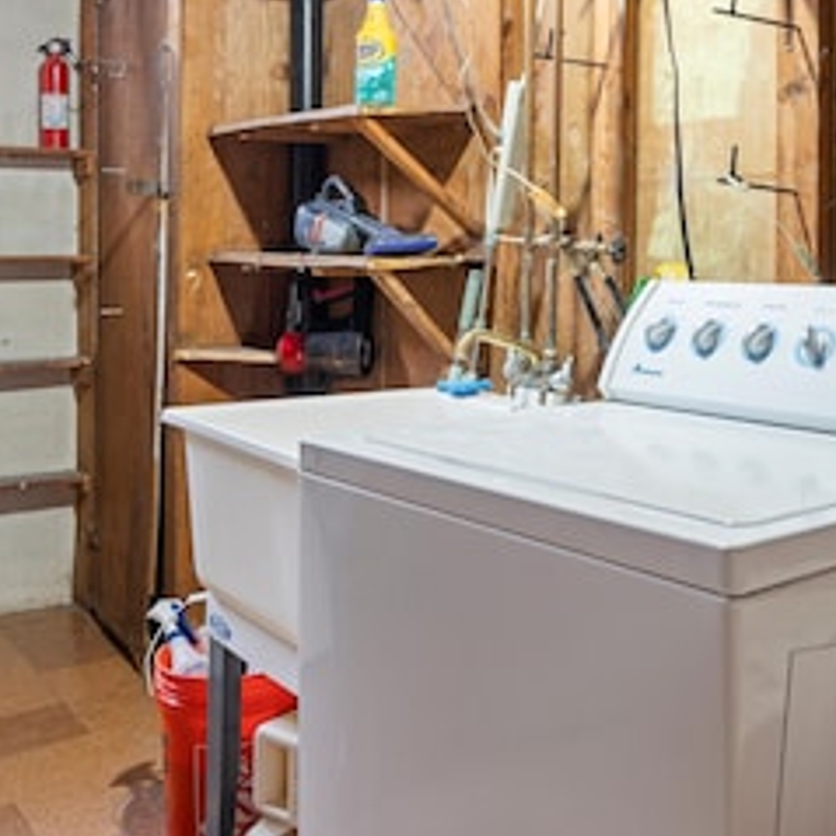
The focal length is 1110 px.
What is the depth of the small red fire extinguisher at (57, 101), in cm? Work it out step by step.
Opposite edges: (56, 37), (54, 150)
Physical size ≈ 34.9 cm
Apparent size = √((56 − 54)² + (150 − 37)²) = 113 px
Depth = focal length × physical size / apparent size = 1110 × 34.9 / 113 = 342.8 cm
